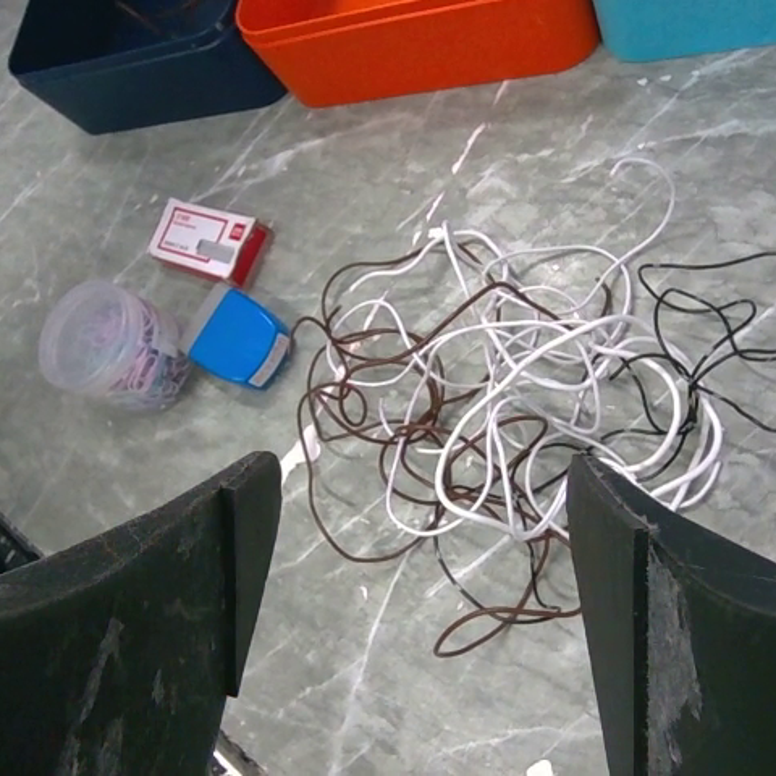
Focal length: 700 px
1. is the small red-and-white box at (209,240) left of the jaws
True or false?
true
